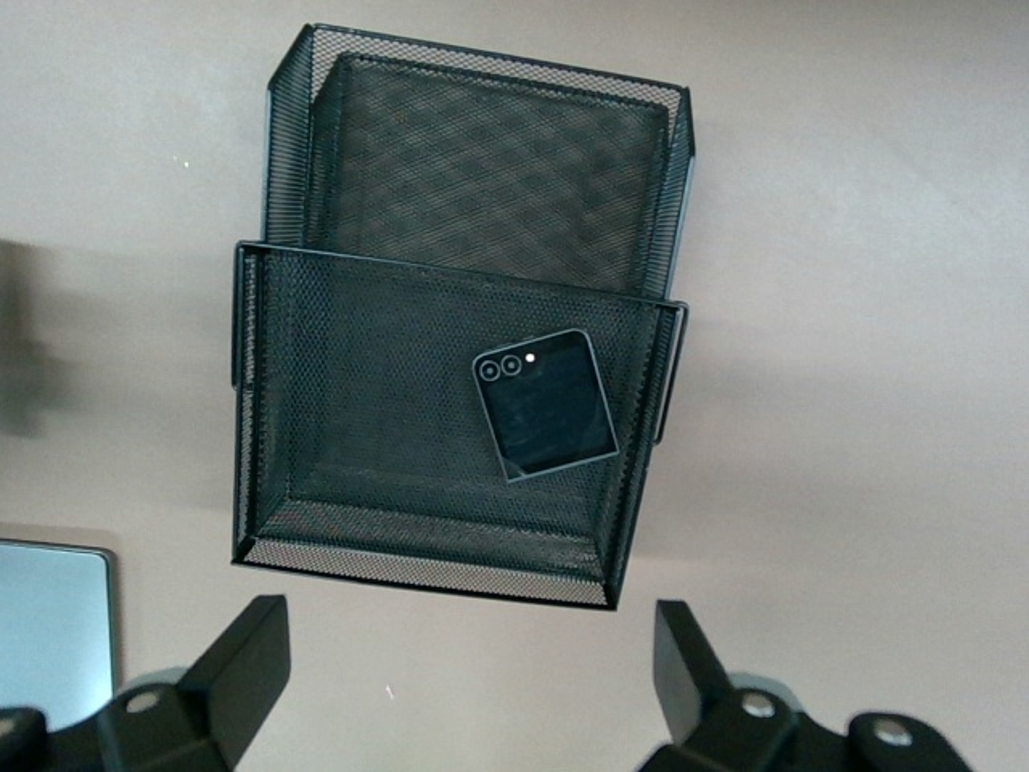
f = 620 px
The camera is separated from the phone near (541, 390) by 37.0 cm.
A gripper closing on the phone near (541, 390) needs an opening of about 7.0 cm.
